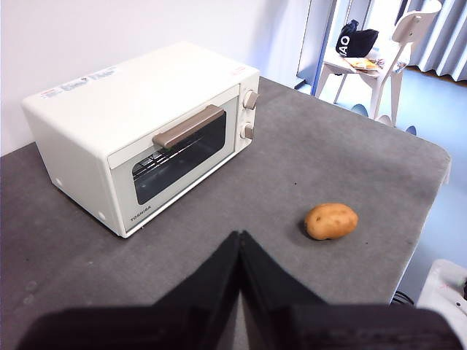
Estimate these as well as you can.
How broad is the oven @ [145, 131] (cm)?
around 26.8 cm
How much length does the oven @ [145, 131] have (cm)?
around 40.8 cm
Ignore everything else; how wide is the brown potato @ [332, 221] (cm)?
around 6.2 cm
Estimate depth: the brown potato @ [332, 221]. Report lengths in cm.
around 56.8 cm
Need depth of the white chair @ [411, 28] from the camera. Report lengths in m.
around 1.628 m
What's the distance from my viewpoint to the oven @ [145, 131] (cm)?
around 47.1 cm
